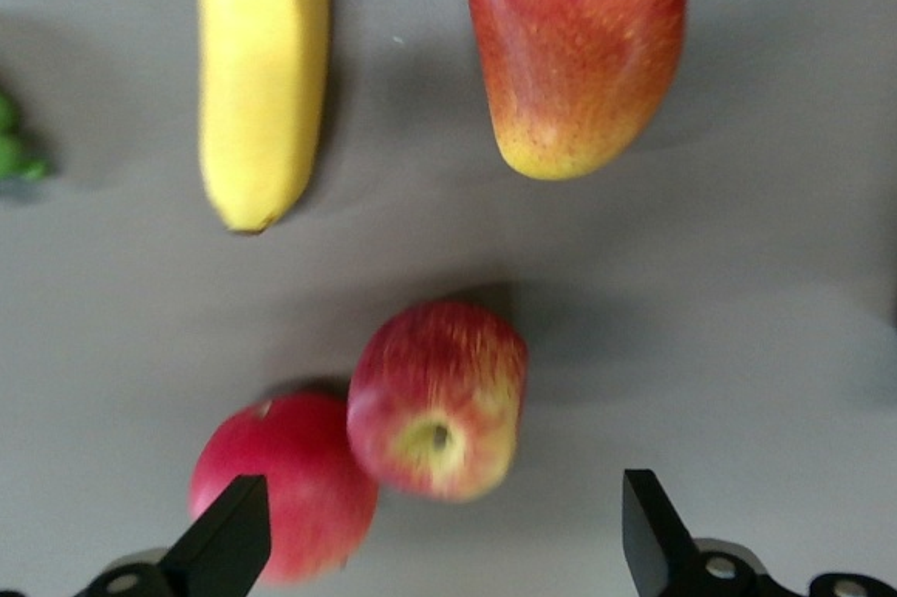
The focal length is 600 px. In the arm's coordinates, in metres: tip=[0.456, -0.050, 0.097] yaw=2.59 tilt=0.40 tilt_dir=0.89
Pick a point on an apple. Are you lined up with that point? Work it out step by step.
Apple: pixel (438, 399)
Spot straight below the gripper: (464, 371)
Offset right in the picture ~ -0.008 m
Offset up in the picture ~ -0.007 m
Picture right, in the arm's axes = (cos(yaw), sin(yaw)) = (cos(2.59), sin(2.59)) = (-0.852, 0.524)
Picture up, in the arm's axes = (-sin(yaw), cos(yaw)) = (-0.524, -0.852)
Move = offset right * picture right + offset up * picture up = -0.008 * (-0.852, 0.524) + (-0.007) * (-0.524, -0.852) = (0.010, 0.002) m
Goal = tip + move = (0.456, -0.050) + (0.010, 0.002) = (0.466, -0.048) m
Length of the move = sqrt(0.010**2 + 0.002**2) = 0.010 m
Lined up (within 0.02 m)? 0.010 < 0.02, so yes
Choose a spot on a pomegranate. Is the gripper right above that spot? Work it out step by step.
Pomegranate: pixel (289, 486)
Spot straight below the gripper: (464, 371)
Offset right in the picture ~ -0.069 m
Offset up in the picture ~ -0.053 m
Picture right, in the arm's axes = (cos(yaw), sin(yaw)) = (cos(2.59), sin(2.59)) = (-0.852, 0.524)
Picture up, in the arm's axes = (-sin(yaw), cos(yaw)) = (-0.524, -0.852)
Move = offset right * picture right + offset up * picture up = -0.069 * (-0.852, 0.524) + (-0.053) * (-0.524, -0.852) = (0.087, 0.009) m
Goal = tip + move = (0.456, -0.050) + (0.087, 0.009) = (0.543, -0.041) m
Length of the move = sqrt(0.087**2 + 0.009**2) = 0.087 m
Lined up (within 0.02 m)? 0.087 >= 0.02, so no
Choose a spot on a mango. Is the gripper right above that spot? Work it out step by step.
Mango: pixel (576, 20)
Spot straight below the gripper: (464, 371)
Offset right in the picture ~ 0.033 m
Offset up in the picture ~ 0.113 m
Picture right, in the arm's axes = (cos(yaw), sin(yaw)) = (cos(2.59), sin(2.59)) = (-0.852, 0.524)
Picture up, in the arm's axes = (-sin(yaw), cos(yaw)) = (-0.524, -0.852)
Move = offset right * picture right + offset up * picture up = 0.033 * (-0.852, 0.524) + 0.113 * (-0.524, -0.852) = (-0.087, -0.079) m
Goal = tip + move = (0.456, -0.050) + (-0.087, -0.079) = (0.369, -0.129) m
Length of the move = sqrt((-0.087)**2 + (-0.079)**2) = 0.118 m
Lined up (within 0.02 m)? 0.118 >= 0.02, so no
